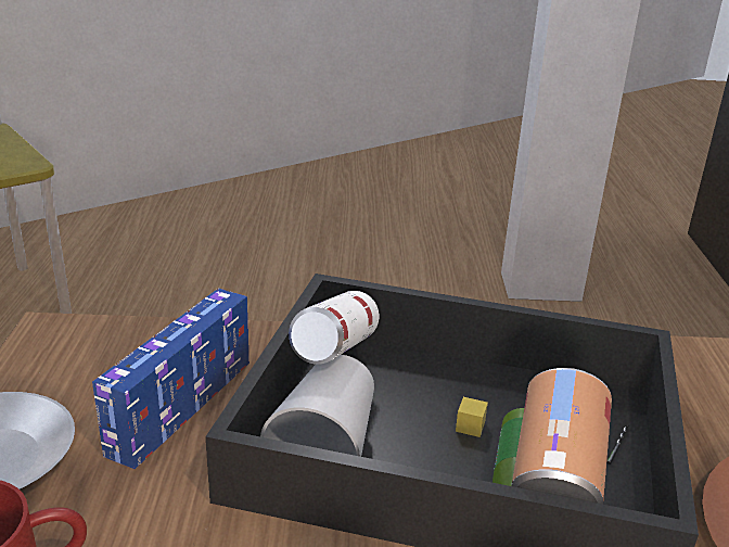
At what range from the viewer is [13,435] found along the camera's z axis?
784 mm

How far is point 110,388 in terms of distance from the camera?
718mm

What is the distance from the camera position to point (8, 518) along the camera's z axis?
0.644 meters

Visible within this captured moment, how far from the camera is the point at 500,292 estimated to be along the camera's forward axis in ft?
8.287

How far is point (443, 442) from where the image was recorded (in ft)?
2.611

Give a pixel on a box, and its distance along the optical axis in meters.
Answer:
[170,377], 0.770 meters

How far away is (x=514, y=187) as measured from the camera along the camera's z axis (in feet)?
8.065

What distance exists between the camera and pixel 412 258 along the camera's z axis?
2703mm

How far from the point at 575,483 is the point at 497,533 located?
0.080m

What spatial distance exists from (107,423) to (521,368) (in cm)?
44.4

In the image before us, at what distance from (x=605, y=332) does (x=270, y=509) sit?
403 mm

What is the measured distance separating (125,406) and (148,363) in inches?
1.90

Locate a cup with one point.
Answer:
(331, 397)

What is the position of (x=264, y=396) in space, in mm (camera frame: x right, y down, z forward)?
(-96, 118, 781)

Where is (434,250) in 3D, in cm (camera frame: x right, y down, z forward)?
(24.1, -8.0, 276.6)

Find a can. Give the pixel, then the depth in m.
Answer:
(564, 435), 0.645 m

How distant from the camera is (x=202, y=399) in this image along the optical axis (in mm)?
833
